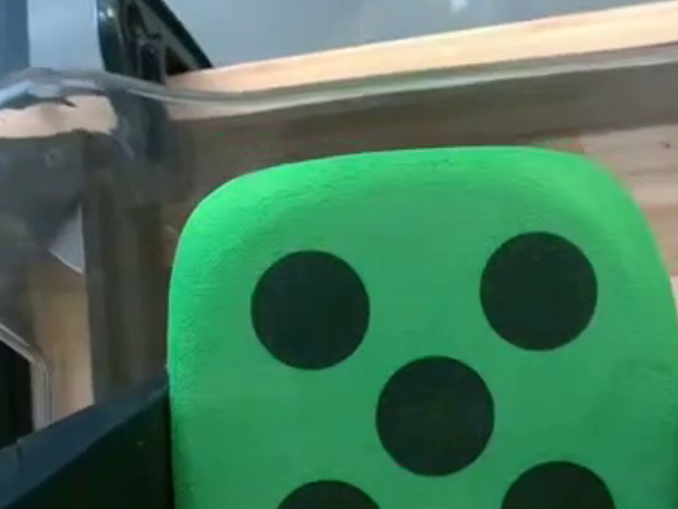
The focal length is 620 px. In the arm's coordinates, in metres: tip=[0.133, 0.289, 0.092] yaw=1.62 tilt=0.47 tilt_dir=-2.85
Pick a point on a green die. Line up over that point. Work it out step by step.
Green die: pixel (429, 402)
Spot straight below the gripper: (426, 388)
Error right in the image ≈ 0.002 m
Error up in the image ≈ -0.001 m
Image right, in the arm's axes = (cos(yaw), sin(yaw)) = (cos(1.62), sin(1.62)) = (-0.049, 0.999)
Image up, in the arm's axes = (-sin(yaw), cos(yaw)) = (-0.999, -0.049)
Move = error right × image right + error up × image up = 0.002 × (-0.049, 0.999) + (-0.001) × (-0.999, -0.049) = (0.001, 0.002) m
New position = tip + move = (0.133, 0.289) + (0.001, 0.002) = (0.134, 0.291) m
Length of the move = √(0.001² + 0.002²) = 0.002 m
Lined up already (within 0.02 m)? 0.002 < 0.02, so yes
